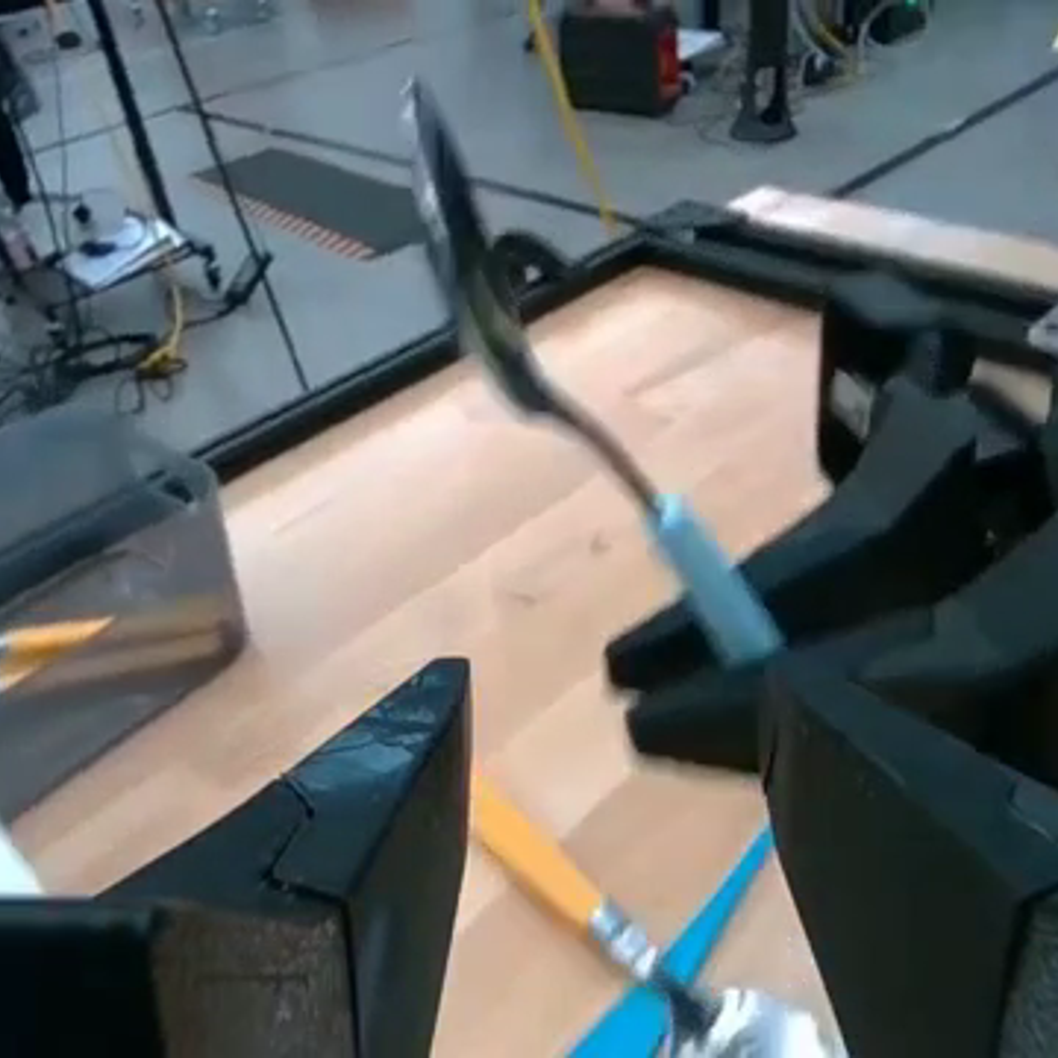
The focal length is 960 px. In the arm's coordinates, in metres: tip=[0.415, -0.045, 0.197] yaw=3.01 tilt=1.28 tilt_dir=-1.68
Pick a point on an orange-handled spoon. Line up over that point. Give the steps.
Orange-handled spoon: pixel (551, 862)
Going straight down, the gripper lands: below the picture
Offset right in the picture ~ -0.008 m
Offset up in the picture ~ 0.111 m
Picture right, in the arm's axes = (cos(yaw), sin(yaw)) = (cos(3.01), sin(3.01)) = (-0.991, 0.131)
Picture up, in the arm's axes = (-sin(yaw), cos(yaw)) = (-0.131, -0.991)
Move = offset right * picture right + offset up * picture up = -0.008 * (-0.991, 0.131) + 0.111 * (-0.131, -0.991) = (-0.007, -0.111) m
Target = tip + move = (0.415, -0.045) + (-0.007, -0.111) = (0.408, -0.156) m
Distance to move = sqrt((-0.007)**2 + (-0.111)**2) = 0.111 m
Lined up to begin with (within 0.02 m)? 0.111 >= 0.02, so no
